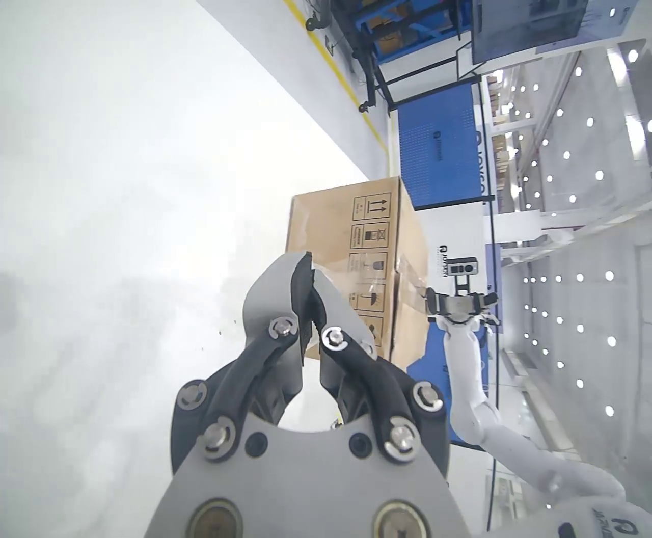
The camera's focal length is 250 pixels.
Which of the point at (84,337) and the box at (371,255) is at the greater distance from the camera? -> the box at (371,255)
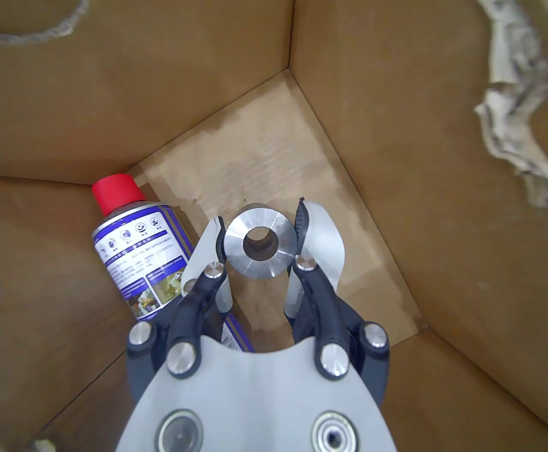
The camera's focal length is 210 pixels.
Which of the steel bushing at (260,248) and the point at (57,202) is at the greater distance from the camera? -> the point at (57,202)
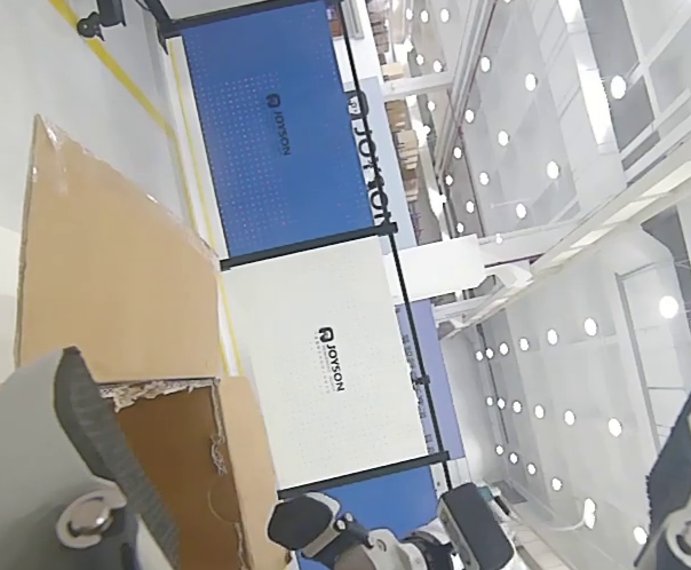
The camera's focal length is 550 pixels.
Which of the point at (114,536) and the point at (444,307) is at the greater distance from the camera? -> the point at (444,307)
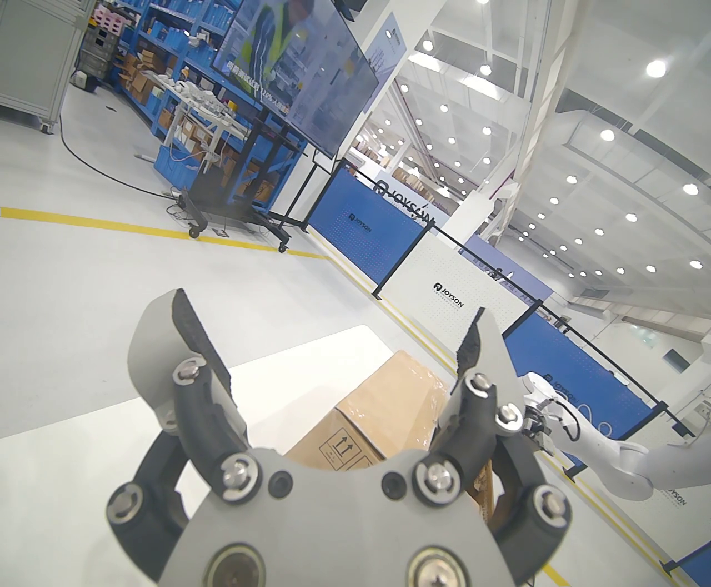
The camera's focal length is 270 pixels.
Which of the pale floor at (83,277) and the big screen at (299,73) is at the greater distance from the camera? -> the big screen
